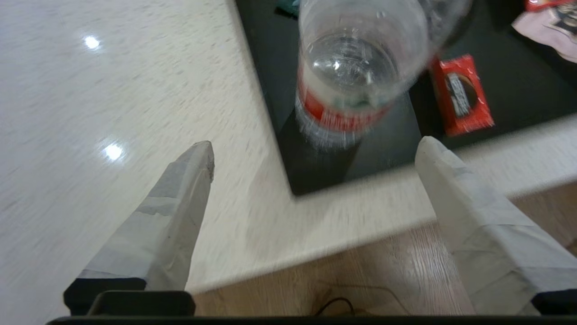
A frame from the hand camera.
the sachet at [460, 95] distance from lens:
24.8 cm.
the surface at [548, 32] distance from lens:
26.5 cm.
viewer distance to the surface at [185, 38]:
29.1 cm.
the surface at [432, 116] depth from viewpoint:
26.4 cm.
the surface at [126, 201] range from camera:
26.2 cm.
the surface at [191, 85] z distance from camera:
28.2 cm.
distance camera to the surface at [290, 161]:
26.0 cm.
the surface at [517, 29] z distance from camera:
26.9 cm.
